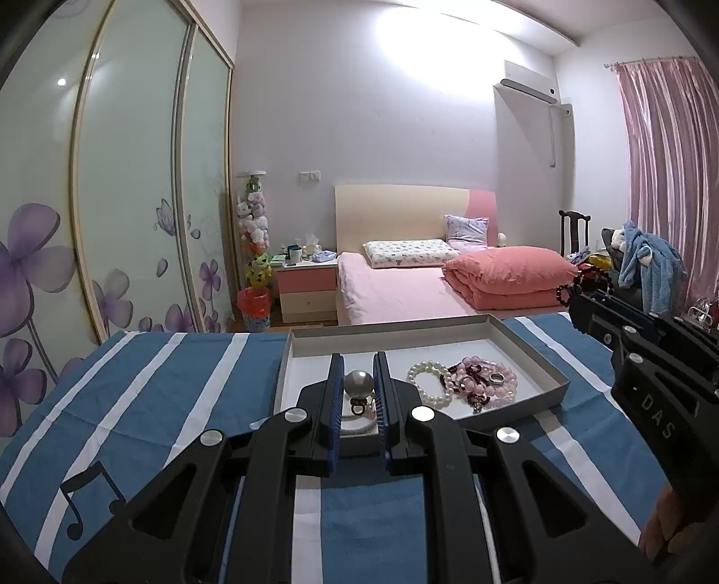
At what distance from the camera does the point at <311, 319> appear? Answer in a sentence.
The point at <311, 319> appears at a camera distance of 2.08 meters.
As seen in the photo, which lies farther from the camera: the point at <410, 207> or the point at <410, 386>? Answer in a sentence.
Comparing the point at <410, 207> with the point at <410, 386>, the object at greater depth is the point at <410, 207>.
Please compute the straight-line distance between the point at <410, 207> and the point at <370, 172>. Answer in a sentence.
The straight-line distance between the point at <410, 207> and the point at <370, 172> is 0.43 meters.
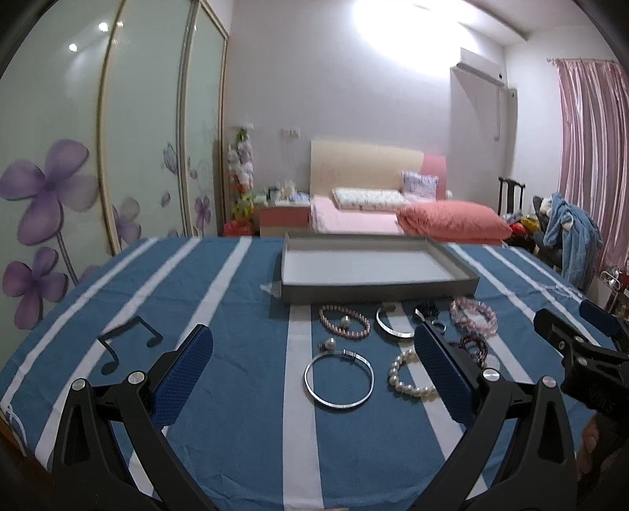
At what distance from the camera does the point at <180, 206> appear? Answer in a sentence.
The point at <180, 206> appears at a camera distance of 1.42 meters.
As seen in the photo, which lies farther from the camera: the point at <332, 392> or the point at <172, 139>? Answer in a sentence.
Comparing the point at <332, 392> with the point at <172, 139>, the object at greater depth is the point at <172, 139>.
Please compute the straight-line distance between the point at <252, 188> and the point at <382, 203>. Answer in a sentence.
The straight-line distance between the point at <252, 188> and the point at <382, 203> is 1.24 meters.
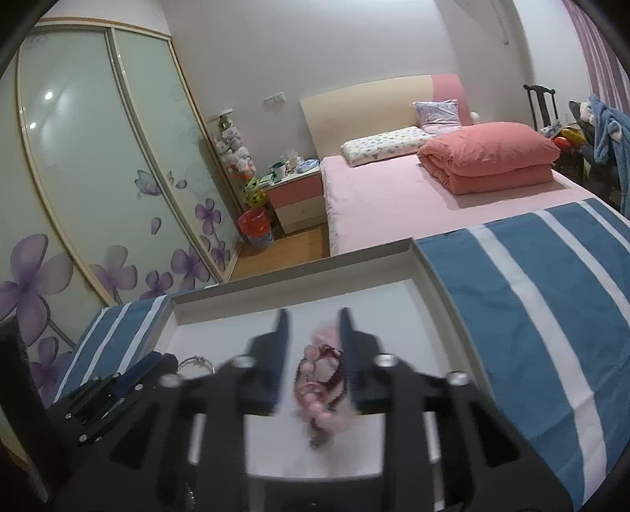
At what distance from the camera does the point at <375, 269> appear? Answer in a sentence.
The point at <375, 269> appears at a camera distance of 0.25 meters.
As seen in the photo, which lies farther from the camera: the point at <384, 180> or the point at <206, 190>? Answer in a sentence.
Comparing the point at <384, 180> with the point at <206, 190>, the object at greater depth is the point at <206, 190>.
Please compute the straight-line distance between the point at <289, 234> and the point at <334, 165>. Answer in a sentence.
The straight-line distance between the point at <289, 234> and the point at <334, 165> is 0.68 meters.
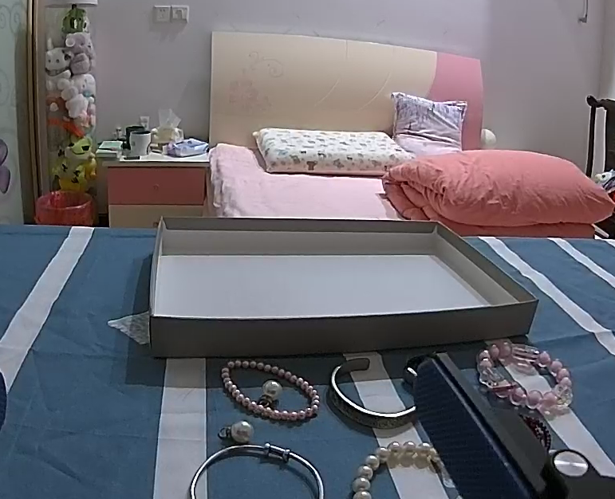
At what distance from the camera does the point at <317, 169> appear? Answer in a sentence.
The point at <317, 169> appears at a camera distance of 1.99 meters.
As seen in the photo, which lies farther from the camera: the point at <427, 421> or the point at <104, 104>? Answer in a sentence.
Comparing the point at <427, 421> with the point at <104, 104>, the object at greater depth is the point at <104, 104>.
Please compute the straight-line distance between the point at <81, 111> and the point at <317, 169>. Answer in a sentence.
The straight-line distance between the point at <81, 111> and the point at <317, 169> is 1.06 meters.
